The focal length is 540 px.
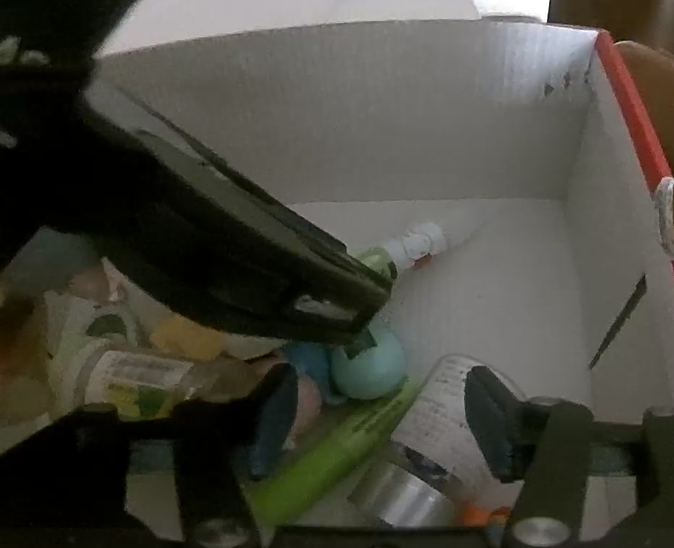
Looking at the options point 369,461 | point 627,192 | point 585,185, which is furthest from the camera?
point 585,185

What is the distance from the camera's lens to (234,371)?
179mm

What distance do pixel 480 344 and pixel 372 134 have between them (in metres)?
0.11

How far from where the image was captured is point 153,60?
0.22 m

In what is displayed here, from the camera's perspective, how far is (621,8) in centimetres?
166.5

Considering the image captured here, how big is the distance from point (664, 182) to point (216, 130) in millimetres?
200

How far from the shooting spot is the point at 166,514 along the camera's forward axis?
8.11 inches

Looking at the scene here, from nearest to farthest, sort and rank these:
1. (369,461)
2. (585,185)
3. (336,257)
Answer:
(336,257) → (369,461) → (585,185)

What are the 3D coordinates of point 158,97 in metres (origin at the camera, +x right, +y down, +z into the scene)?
(-0.086, -0.082, 0.237)

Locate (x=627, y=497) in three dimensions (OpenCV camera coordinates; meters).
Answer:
(0.102, 0.082, 0.163)

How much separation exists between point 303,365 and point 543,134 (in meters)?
0.15

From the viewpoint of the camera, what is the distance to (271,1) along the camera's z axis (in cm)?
43.5

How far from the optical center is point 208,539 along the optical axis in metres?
0.06

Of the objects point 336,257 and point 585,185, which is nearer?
point 336,257

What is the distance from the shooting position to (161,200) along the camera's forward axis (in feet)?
0.32

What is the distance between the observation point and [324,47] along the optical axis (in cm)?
21.2

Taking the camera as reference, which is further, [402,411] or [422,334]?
[422,334]

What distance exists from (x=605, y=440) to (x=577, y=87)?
0.585 ft

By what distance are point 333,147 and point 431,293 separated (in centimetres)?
8.4

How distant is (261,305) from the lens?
11.1cm

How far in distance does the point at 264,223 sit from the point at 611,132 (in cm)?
14.2

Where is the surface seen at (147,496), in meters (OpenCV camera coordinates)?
(-0.084, 0.096, 0.212)

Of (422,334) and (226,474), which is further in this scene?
(422,334)
